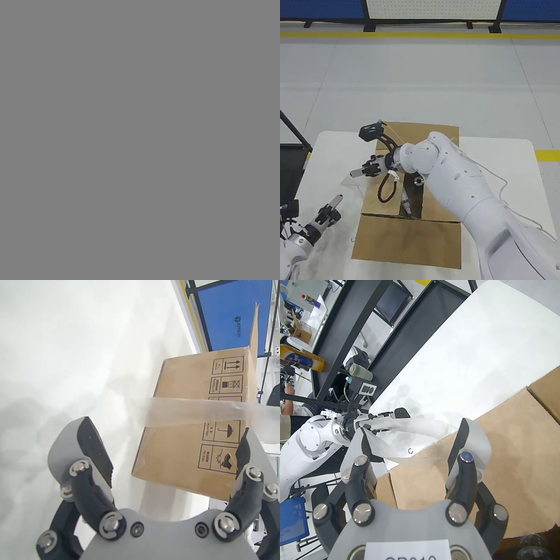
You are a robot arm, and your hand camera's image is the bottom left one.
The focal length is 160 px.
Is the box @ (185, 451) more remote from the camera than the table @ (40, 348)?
yep
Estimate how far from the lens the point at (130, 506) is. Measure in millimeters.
245
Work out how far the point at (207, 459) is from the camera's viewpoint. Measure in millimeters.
188
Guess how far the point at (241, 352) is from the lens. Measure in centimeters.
22.1
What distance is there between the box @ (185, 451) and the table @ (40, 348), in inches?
7.7
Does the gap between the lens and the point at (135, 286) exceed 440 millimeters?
nope
